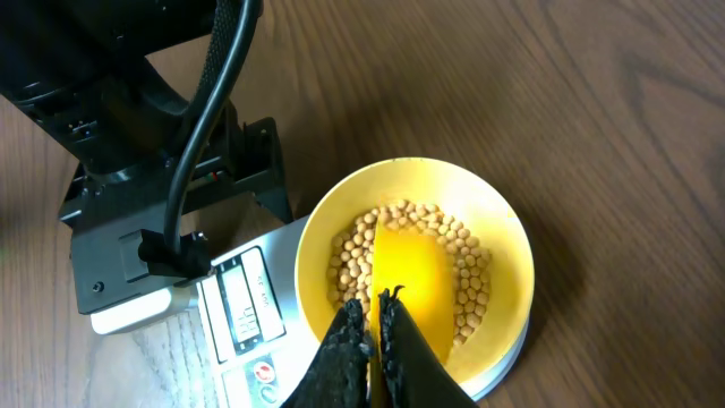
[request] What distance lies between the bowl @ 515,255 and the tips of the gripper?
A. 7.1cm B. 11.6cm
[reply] B
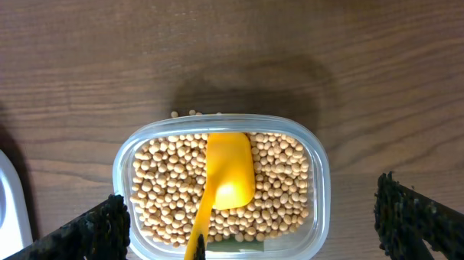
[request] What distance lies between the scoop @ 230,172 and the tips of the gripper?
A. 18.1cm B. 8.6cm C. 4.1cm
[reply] B
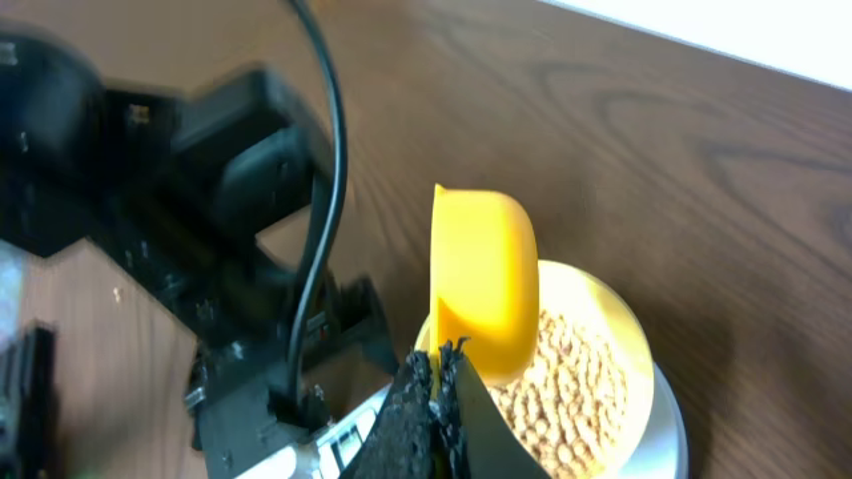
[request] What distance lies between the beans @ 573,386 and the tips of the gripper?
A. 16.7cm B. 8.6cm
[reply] A
